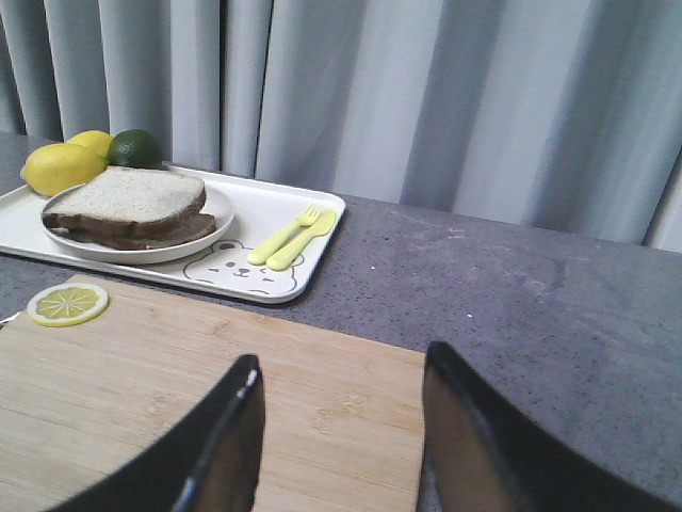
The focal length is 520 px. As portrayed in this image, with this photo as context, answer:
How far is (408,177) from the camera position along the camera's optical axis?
0.745m

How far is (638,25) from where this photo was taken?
2.041 feet

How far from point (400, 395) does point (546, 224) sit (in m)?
0.463

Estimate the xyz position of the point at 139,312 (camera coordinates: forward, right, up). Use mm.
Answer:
(440, -166, -57)

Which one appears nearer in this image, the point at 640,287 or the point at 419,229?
the point at 640,287

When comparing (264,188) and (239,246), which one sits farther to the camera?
(264,188)

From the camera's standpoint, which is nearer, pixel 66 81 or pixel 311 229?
pixel 311 229

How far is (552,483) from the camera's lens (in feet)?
0.210

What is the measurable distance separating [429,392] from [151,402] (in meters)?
0.297

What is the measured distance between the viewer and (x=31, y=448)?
0.317m

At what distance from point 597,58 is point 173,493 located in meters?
0.711

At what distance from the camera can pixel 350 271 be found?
1.852 ft

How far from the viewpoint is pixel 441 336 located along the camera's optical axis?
18.72 inches

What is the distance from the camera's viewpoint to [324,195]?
0.708 meters

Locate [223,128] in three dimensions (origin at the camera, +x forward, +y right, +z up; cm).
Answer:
(77.2, -16.8, 16.9)

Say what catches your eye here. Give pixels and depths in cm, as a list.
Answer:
- tray [289, 212]: 67.3 cm

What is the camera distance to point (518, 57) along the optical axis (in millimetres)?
653

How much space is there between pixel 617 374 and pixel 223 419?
45.5 cm
